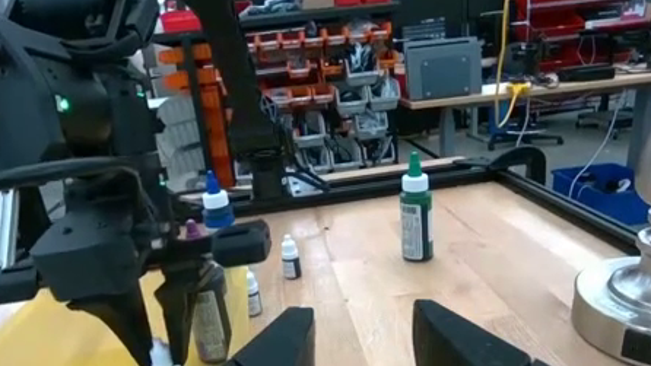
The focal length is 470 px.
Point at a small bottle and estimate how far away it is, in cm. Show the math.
Location: (415, 183)
Edge pixels: (414, 152), (418, 261)
Size in pixels = sqrt((418 - 414)^2 + (261 - 152)^2) = 109 px
Physical size ≈ 12.3 cm
Depth = focal length * physical size / size in pixels = 470 * 12.3 / 109 = 53.0 cm
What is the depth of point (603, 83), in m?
2.409
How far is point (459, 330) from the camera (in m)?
0.087
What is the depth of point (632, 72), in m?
2.536
